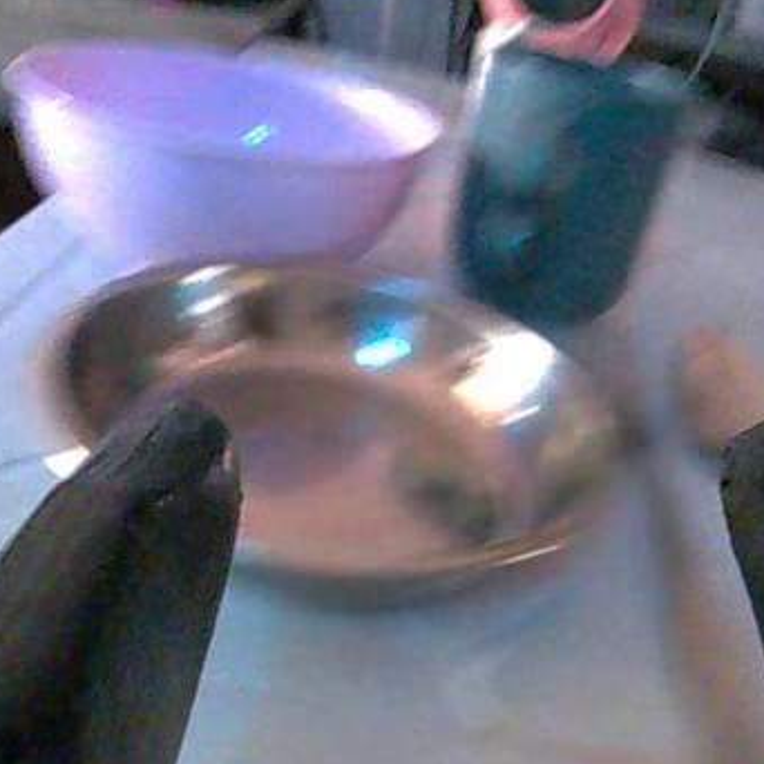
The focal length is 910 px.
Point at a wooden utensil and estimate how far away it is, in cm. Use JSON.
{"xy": [724, 389], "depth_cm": 31.9}
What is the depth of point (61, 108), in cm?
25.1
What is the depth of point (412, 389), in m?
0.26
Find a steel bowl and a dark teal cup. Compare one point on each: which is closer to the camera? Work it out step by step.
Steel bowl: at (347, 425), depth ≈ 24.9 cm
Dark teal cup: at (559, 175), depth ≈ 30.1 cm
Comparison: 24.9 < 30.1
Closer to the camera: steel bowl
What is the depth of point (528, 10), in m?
0.71
